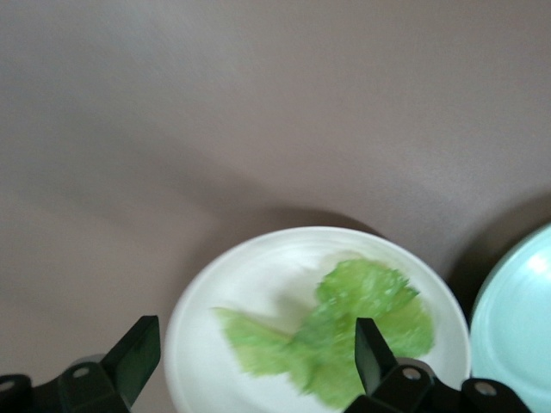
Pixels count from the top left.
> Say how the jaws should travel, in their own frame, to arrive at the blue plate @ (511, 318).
right by 18.2 cm / down by 2.5 cm / forward by 7.8 cm
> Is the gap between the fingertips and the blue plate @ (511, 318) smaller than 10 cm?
no
